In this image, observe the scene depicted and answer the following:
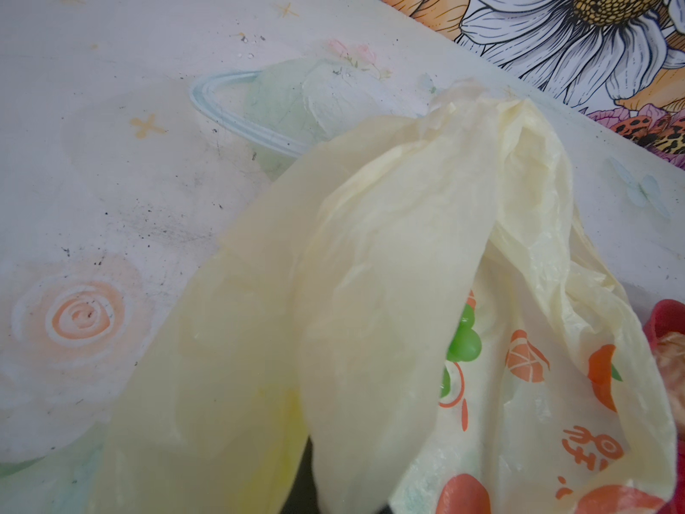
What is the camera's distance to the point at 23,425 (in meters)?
0.137

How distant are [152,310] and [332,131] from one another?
0.205 meters

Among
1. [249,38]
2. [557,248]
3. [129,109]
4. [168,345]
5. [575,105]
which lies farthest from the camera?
[575,105]

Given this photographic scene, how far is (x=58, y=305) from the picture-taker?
157mm

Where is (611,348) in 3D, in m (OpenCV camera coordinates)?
(0.164, 0.052, 0.180)

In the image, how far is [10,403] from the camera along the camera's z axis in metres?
0.139

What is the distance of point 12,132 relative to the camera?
0.590ft

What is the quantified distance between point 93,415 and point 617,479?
10.72 inches

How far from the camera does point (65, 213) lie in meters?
0.174

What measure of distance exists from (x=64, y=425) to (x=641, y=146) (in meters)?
0.800

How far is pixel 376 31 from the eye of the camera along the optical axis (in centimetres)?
36.6

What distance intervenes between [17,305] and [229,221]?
0.388 feet

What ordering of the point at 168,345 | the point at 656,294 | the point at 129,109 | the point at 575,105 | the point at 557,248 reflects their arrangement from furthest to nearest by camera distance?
the point at 575,105 > the point at 656,294 > the point at 129,109 > the point at 557,248 > the point at 168,345

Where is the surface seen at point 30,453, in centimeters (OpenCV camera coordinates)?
(-14.6, 8.6, 13.5)

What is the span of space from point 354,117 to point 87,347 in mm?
272

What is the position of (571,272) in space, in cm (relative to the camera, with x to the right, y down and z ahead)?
(15.2, 0.9, 19.5)

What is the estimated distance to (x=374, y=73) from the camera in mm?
332

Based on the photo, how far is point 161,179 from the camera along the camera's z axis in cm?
20.2

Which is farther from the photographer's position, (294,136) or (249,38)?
(249,38)

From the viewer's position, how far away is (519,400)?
0.213m

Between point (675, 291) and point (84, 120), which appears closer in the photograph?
point (84, 120)

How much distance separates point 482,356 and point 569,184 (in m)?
0.131

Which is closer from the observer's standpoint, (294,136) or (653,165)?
(294,136)
